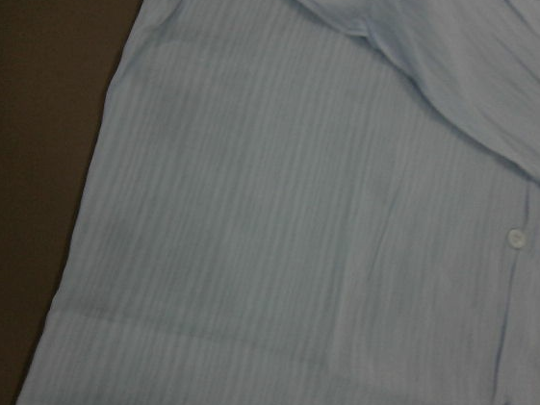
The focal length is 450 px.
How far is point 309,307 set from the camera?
0.820ft

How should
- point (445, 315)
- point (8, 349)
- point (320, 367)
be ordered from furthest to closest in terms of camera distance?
point (445, 315), point (320, 367), point (8, 349)

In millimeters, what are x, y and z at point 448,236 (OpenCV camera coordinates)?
(111, 21, 282)

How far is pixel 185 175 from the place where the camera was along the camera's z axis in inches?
9.47

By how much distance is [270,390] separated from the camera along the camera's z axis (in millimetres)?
237

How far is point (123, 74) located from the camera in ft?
0.78

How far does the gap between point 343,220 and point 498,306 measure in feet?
0.38

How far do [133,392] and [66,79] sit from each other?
16.3 cm

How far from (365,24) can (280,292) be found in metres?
0.17

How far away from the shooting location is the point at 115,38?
241 mm

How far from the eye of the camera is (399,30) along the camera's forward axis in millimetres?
286

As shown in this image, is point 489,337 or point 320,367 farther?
point 489,337

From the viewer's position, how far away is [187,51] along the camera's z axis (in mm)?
250

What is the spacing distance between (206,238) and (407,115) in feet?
0.49

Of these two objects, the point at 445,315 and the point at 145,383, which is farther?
the point at 445,315

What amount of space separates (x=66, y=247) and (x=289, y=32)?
0.577 ft

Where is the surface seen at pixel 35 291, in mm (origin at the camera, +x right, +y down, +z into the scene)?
(-113, 43, 214)

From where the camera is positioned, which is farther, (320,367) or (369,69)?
(369,69)

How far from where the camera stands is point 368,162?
10.74 inches

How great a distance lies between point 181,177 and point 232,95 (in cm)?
5.6

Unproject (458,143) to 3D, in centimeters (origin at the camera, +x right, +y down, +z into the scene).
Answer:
(12.3, -3.8, 29.5)

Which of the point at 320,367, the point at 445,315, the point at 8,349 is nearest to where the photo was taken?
the point at 8,349

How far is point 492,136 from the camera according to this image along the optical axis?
0.30 m
